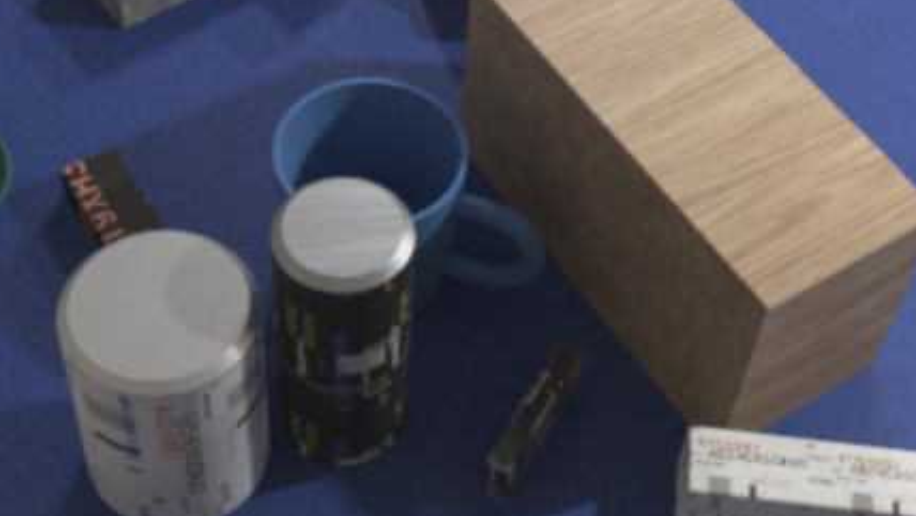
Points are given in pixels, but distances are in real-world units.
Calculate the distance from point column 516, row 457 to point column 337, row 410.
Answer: 0.076 meters.
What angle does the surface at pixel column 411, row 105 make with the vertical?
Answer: 4°.
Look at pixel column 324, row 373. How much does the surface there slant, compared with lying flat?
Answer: 90°.
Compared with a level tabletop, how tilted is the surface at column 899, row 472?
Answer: 0°.
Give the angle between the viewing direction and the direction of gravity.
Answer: 36°.
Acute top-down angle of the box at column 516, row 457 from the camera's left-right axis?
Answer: 61°.
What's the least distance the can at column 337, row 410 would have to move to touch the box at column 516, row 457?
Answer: 0.043 meters.
